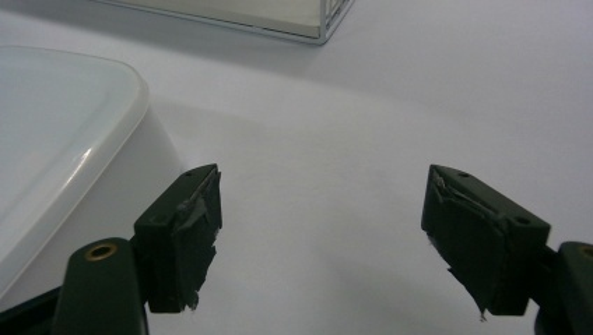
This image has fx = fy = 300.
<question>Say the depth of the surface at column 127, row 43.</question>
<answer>In camera coordinates, the surface at column 127, row 43 has a depth of 26.4cm.</answer>
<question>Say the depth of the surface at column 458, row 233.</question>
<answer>In camera coordinates, the surface at column 458, row 233 has a depth of 8.2cm.</answer>
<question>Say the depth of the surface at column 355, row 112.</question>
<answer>In camera coordinates, the surface at column 355, row 112 has a depth of 19.6cm.</answer>
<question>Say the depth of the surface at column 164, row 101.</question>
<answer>In camera coordinates, the surface at column 164, row 101 has a depth of 21.8cm.</answer>
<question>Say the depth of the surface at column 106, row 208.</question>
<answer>In camera coordinates, the surface at column 106, row 208 has a depth of 16.3cm.</answer>
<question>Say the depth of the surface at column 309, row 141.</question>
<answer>In camera coordinates, the surface at column 309, row 141 has a depth of 18.5cm.</answer>
